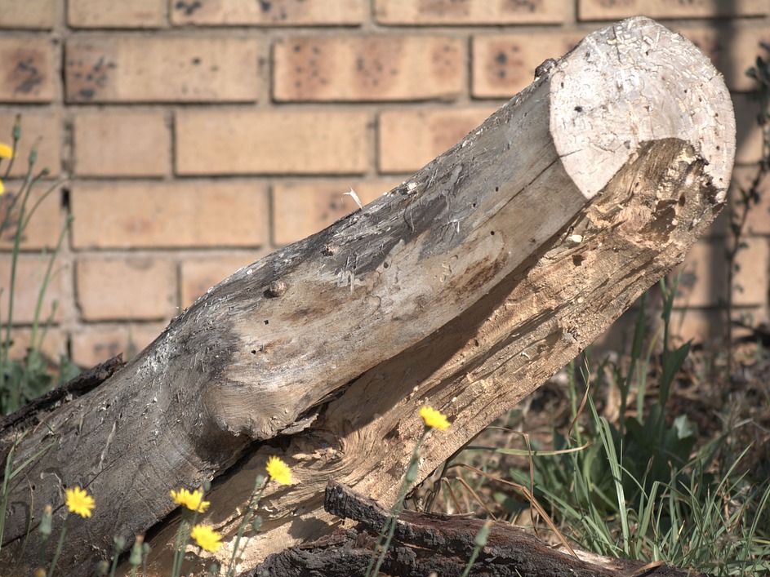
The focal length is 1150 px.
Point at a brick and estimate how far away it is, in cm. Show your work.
Pixel: (170, 214)
Edge pixels: (76, 216), (266, 214)
Span in pixels = √((266 - 76)² + (216 - 214)²) = 190 px
Actual span ≈ 23.2 cm
Depth = focal length × actual span / span in pixels = 1150 × 23.2 / 190 = 140.4 cm
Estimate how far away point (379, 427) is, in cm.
91.0
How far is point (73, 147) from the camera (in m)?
1.38
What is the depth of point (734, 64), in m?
1.40
